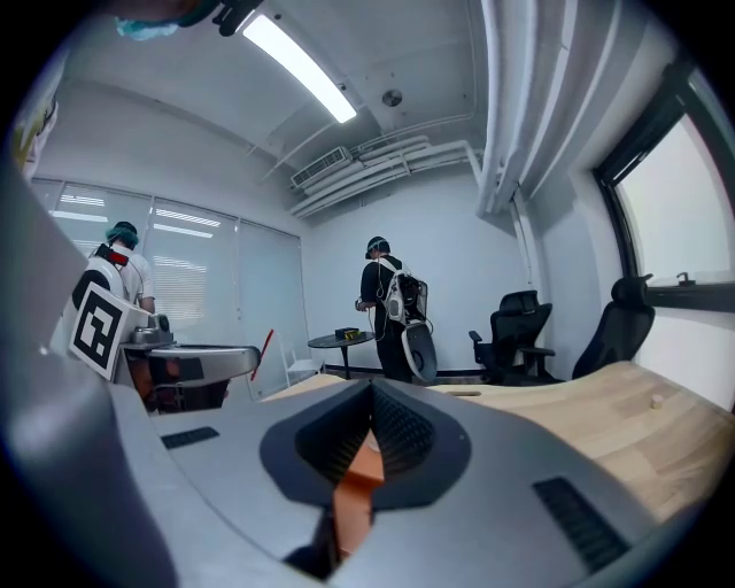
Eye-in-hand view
(1) What's the distance from my viewpoint to the spot at pixel [462, 159]?
A) 0.6 meters B) 1.0 meters C) 0.3 meters D) 1.6 meters
Solution: D
(2) Depth estimate for the spot at pixel [394, 349], please.
A) 0.3 meters B) 0.1 meters C) 1.3 meters D) 0.6 meters
Solution: C
(3) From where this photo was taken, how far away is the spot at pixel [281, 227]?
A) 7.5 meters B) 2.4 meters C) 4.3 meters D) 1.4 meters
Solution: B
(4) Depth comparison between the spot at pixel [323, 236] and the spot at pixel [487, 292]: which is farther?
A) the spot at pixel [323, 236] B) the spot at pixel [487, 292]
Solution: A
(5) How far off is the spot at pixel [277, 339] from whoever took this picture?
A) 3.3 meters B) 1.5 meters C) 1.0 meters D) 2.2 meters
Solution: D
(6) Distance of the spot at pixel [394, 349] relative to the spot at pixel [487, 292]?
A) 1.3 meters B) 2.3 meters
Solution: A
(7) 0.077 meters: is the spot at pixel [227, 355] farther than that from the camera?
A) Yes B) No
Solution: A
